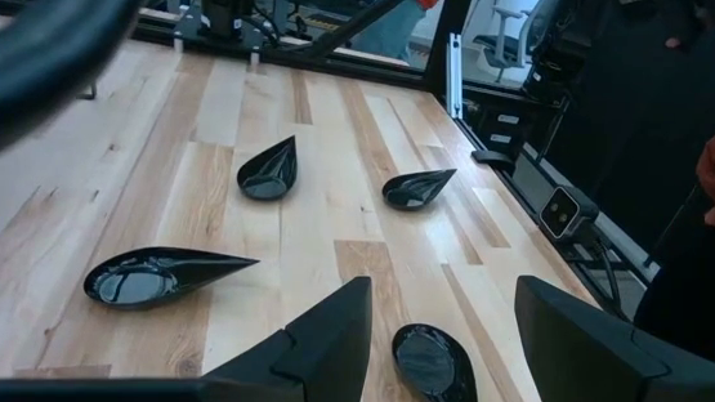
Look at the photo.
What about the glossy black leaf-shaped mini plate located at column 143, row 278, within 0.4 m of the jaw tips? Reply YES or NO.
YES
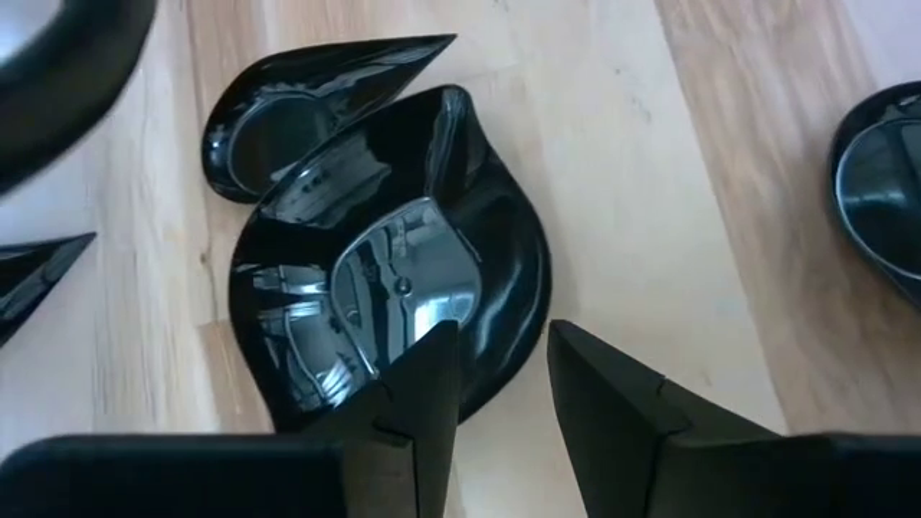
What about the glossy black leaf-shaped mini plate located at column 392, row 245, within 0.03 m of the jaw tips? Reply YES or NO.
NO
